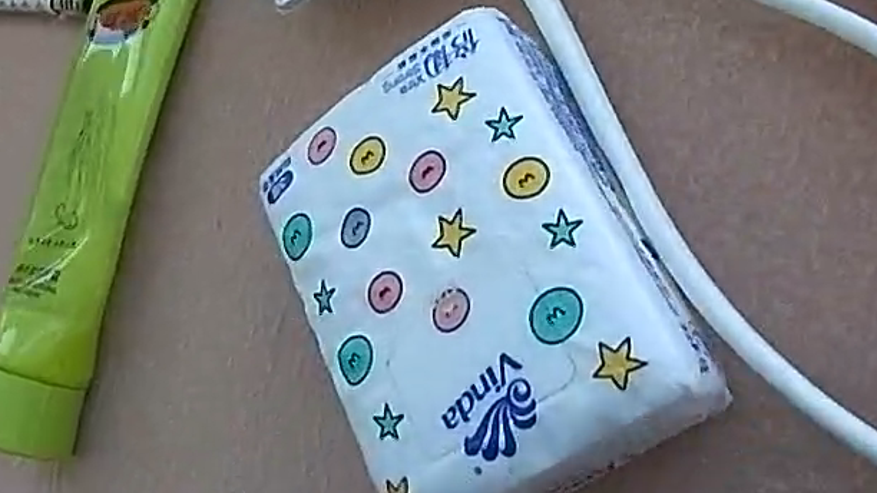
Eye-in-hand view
Operator: Would a rightward swipe starting at the sunscreen tube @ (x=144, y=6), as seen by the camera, head toward the tissue pack?
Robot: Yes
Operator: A shout from the camera bounces off each object. Which of the tissue pack or the sunscreen tube sends its echo back quicker?
Robot: The tissue pack
Operator: To separate the tissue pack from the sunscreen tube by inserting the gripper between them, on which side of the tissue pack does it enter in the image, left or right?
Robot: Left
Operator: Considering only the sunscreen tube and the tissue pack, is the tissue pack in the background or the foreground?
Robot: The foreground
Operator: Suppose the image is mirrored top-to-bottom; is the tissue pack then positioned lower in it than the sunscreen tube?
Robot: No
